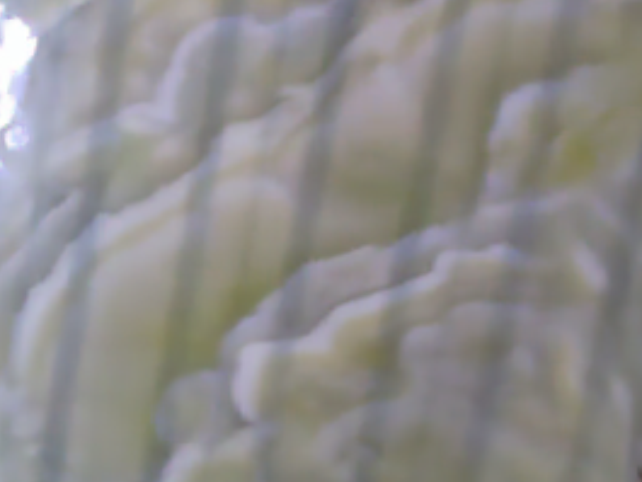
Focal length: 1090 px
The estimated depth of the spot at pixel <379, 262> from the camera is 399 mm.
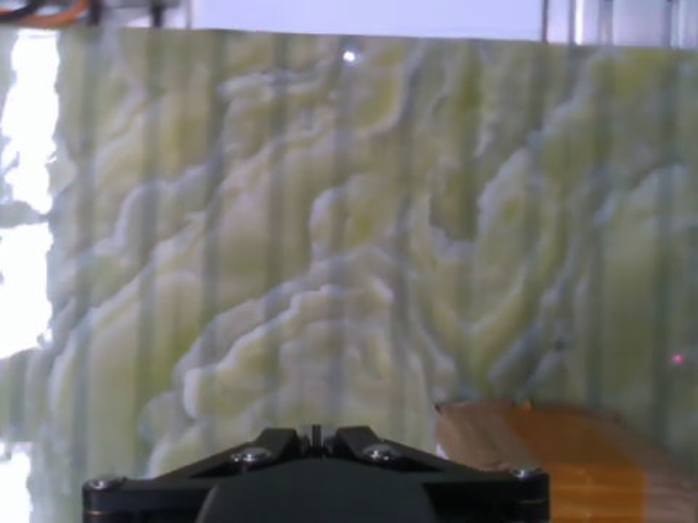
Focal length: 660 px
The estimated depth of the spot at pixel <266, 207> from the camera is 401 mm.
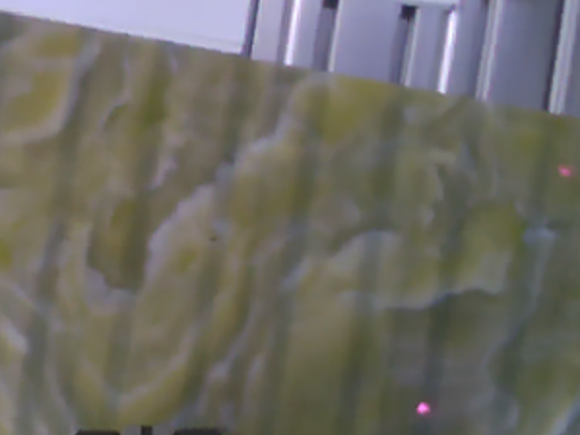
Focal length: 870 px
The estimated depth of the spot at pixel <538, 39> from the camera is 433 mm.
